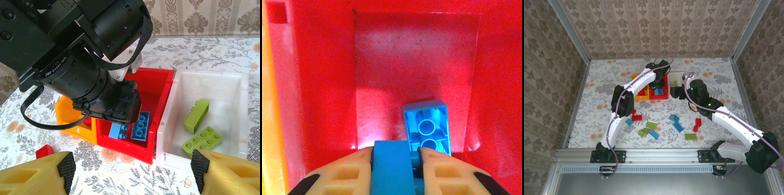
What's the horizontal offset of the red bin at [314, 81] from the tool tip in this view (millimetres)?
left 38 mm
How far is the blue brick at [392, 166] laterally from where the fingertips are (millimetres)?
left 2 mm
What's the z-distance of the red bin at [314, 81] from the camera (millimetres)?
73 mm
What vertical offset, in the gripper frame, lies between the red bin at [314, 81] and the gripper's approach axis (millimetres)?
up 47 mm
